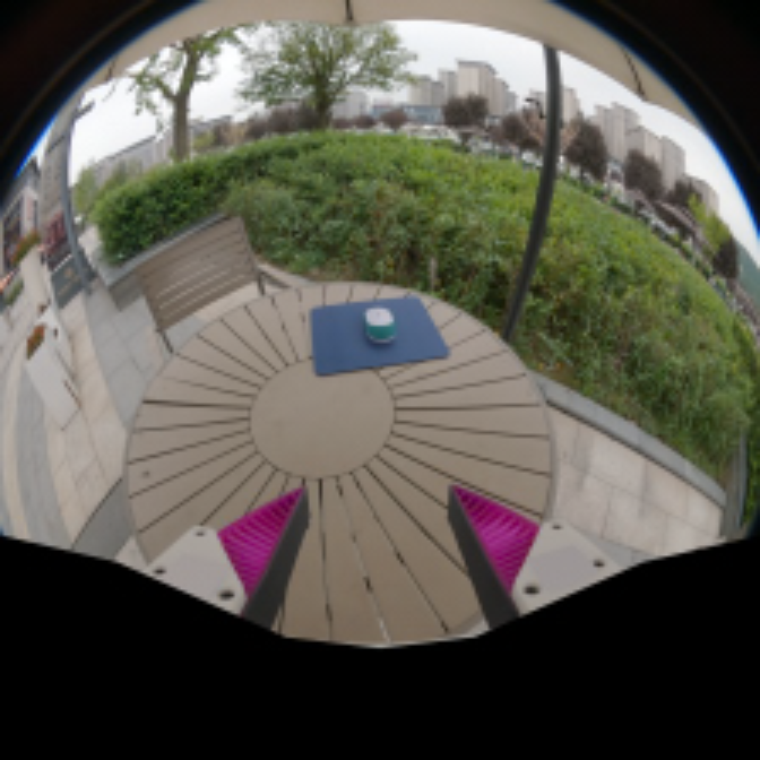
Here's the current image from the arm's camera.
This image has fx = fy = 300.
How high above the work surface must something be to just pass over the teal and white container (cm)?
3.8
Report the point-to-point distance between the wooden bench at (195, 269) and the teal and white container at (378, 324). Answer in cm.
81.1
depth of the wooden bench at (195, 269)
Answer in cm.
88.5
